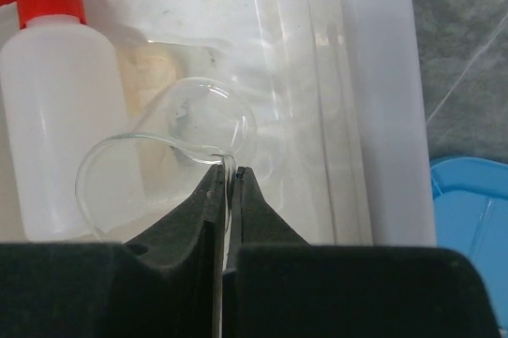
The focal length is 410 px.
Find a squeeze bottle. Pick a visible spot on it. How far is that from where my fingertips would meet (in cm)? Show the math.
Where the fingertips would meet: at (231, 172), depth ≈ 14.9 cm
Squeeze bottle: at (59, 65), depth ≈ 20.0 cm
Ahead = object depth − fingertip depth = 20.0 − 14.9 = 5.1 cm
Right of the fingertips ≈ -8.7 cm
Down from the fingertips ≈ -4.7 cm
Straight-line distance = √(ahead² + right² + down²) = √(5.1² + (-8.7)² + (-4.7)²) = 11.1 cm
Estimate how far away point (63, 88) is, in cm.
19.9
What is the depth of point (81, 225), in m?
0.195
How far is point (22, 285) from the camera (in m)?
0.031
